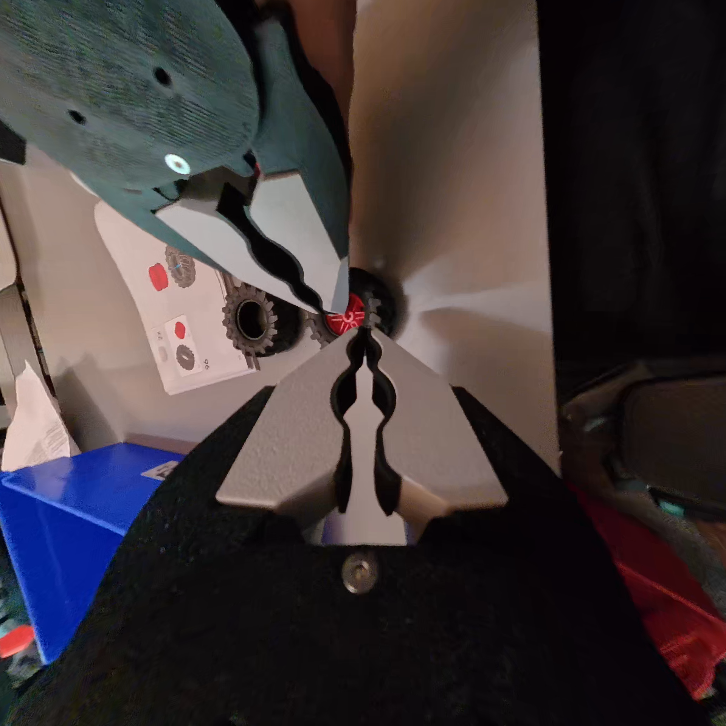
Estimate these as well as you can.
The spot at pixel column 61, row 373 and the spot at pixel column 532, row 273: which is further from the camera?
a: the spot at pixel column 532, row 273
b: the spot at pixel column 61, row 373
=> b
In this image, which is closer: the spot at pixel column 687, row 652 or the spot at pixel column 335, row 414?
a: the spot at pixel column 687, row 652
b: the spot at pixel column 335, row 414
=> b
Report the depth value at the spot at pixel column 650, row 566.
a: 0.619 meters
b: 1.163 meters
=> a
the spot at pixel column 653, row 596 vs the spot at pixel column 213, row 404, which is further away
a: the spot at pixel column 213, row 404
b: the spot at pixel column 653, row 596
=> b
